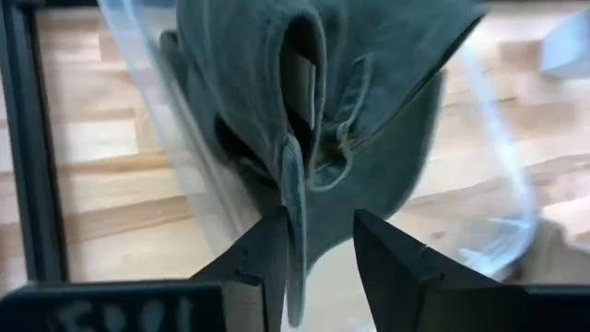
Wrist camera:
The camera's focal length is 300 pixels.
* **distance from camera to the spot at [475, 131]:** 0.364m
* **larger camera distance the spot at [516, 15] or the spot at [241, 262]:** the spot at [516, 15]
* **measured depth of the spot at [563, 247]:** 0.380m
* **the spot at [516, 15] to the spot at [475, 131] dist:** 0.172m
